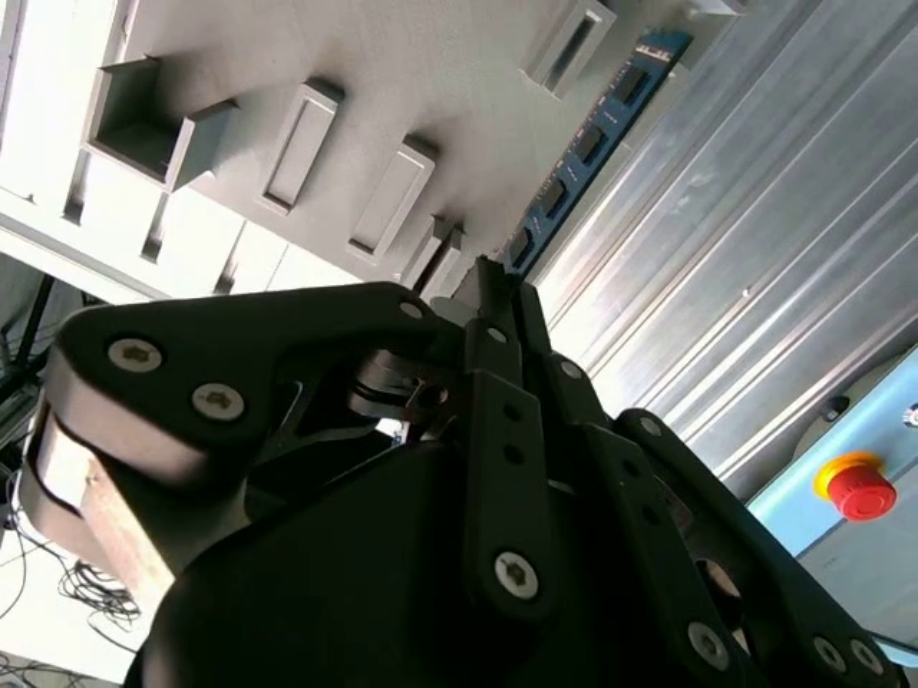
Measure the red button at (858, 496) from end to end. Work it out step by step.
True size ≈ 2.8 cm
Opposite edges: (842, 513), (881, 474)
Apparent size = √((881 - 842)² + (513 - 474)²) = 55 px
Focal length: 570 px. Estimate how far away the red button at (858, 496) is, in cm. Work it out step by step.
Distance = focal length · true size / apparent size = 570 · 2.8 / 55 = 29.0 cm
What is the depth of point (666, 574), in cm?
7.5
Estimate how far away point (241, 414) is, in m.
0.073
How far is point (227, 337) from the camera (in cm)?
8.4
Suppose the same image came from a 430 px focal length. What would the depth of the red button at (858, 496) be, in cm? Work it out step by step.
Distance = focal length · true size / apparent size = 430 · 2.8 / 55 = 21.9 cm
